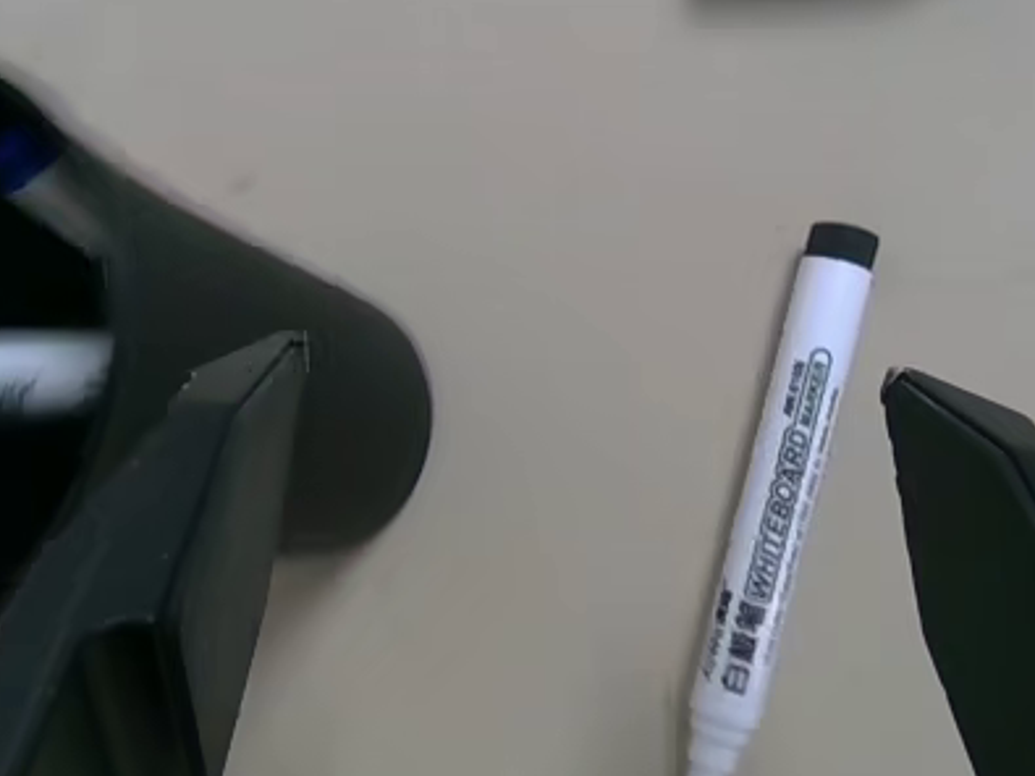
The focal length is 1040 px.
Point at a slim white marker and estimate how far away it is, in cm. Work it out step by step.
Location: (831, 284)
Edge pixels: (738, 511), (804, 528)
Span in pixels = √((804 − 738)² + (528 − 511)²) = 68 px
True span ≈ 1.3 cm
Distance = focal length × true span / span in pixels = 1040 × 1.3 / 68 = 19.9 cm
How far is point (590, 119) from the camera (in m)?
0.242
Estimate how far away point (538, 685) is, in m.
0.226
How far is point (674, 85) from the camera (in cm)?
23.7
